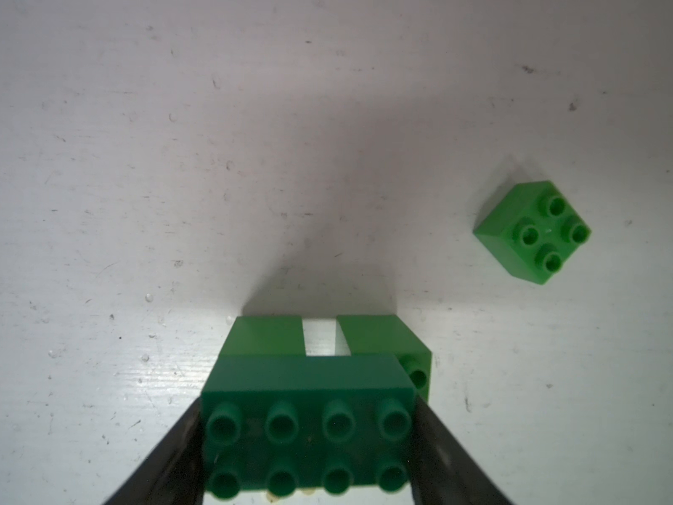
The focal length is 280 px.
Let me check the distance from the spot at pixel 134,478 to the long green studded plastic brick at 308,420. In millimetres, please. Tell me briefly.

About 43mm, straight-line.

Distance from camera: which is greater, the spot at pixel 207,416 or the spot at pixel 283,267? Tell me briefly.

The spot at pixel 283,267, I'd say.

Which is farther away in this picture, the long green studded plastic brick at 308,420 or the spot at pixel 134,478? Tell me briefly.

The long green studded plastic brick at 308,420, I'd say.

Along the viewing direction, how far away is the spot at pixel 417,23 (millimetres)? Tell me briefly.

Roughly 133mm from the viewpoint.

Estimate the camera's range to the spot at pixel 432,403. In millimetres, please. Answer in a sentence.

It's 161mm away.

whats closer to the camera the spot at pixel 304,392 or the spot at pixel 618,283
Answer in a sentence.

The spot at pixel 304,392 is in front.

Judging from the image, how far is the spot at pixel 417,23 from the spot at pixel 207,416 (millimetres)? Answer in a sentence.

The distance is about 168mm.

